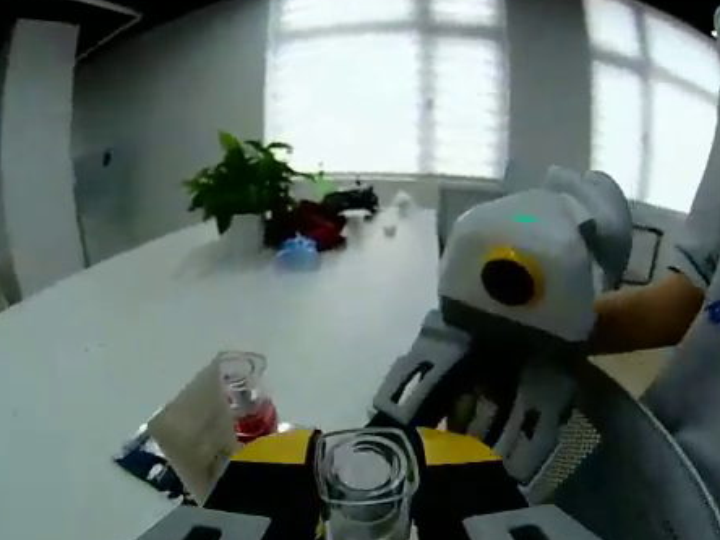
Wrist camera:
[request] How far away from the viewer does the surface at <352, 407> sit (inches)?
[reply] ~15.4 inches.
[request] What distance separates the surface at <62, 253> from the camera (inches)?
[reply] ~78.4 inches.
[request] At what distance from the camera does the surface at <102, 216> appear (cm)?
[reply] ~255.9 centimeters.
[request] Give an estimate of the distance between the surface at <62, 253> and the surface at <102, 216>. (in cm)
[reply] ~68.1 centimeters.
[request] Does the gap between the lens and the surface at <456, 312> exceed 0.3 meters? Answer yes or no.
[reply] No.
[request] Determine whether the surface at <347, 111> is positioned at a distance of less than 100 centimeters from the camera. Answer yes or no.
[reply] No.
